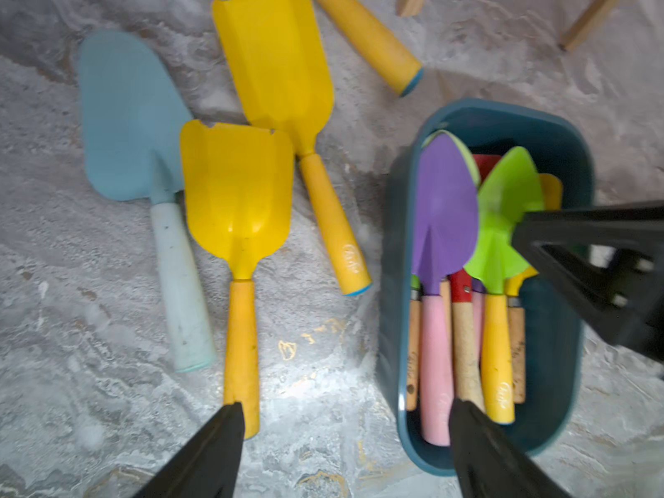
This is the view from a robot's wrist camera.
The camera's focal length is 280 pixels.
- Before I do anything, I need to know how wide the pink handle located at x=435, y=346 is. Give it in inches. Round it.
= 1
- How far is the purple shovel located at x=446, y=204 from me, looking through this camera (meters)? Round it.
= 0.21
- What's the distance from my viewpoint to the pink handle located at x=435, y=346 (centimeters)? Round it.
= 21
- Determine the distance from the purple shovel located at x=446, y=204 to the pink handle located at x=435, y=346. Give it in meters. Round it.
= 0.10
